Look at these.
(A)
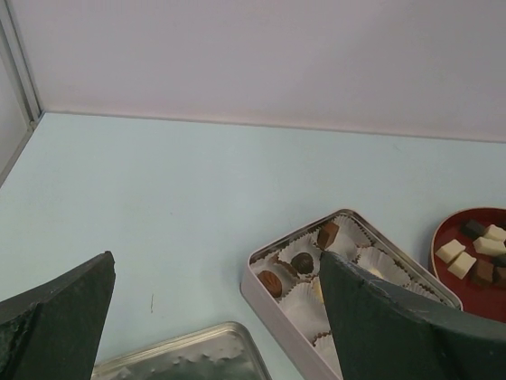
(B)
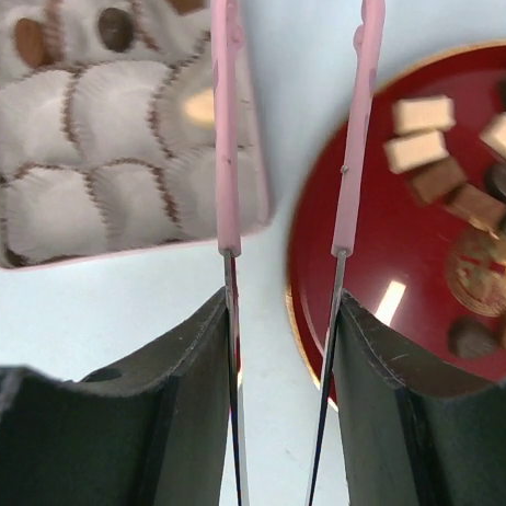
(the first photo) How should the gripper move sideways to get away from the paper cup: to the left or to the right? Left.
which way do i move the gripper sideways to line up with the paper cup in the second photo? Left.
